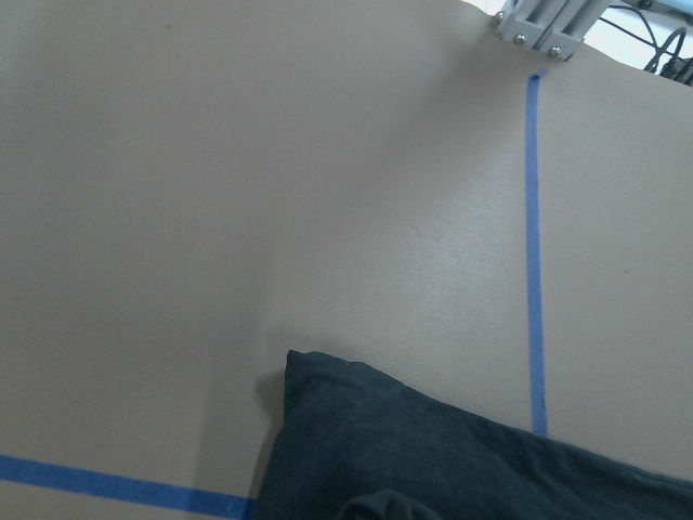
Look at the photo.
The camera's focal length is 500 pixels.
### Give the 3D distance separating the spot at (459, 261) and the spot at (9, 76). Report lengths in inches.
About 12 in.

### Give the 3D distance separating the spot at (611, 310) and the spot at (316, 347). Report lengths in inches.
About 8 in.

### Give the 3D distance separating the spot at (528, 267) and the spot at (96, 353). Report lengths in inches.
About 11 in.

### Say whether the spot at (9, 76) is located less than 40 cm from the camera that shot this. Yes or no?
yes

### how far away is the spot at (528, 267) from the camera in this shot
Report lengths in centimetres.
The camera is 34 cm from the spot at (528, 267).

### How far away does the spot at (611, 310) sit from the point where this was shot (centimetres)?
The camera is 34 cm from the spot at (611, 310).

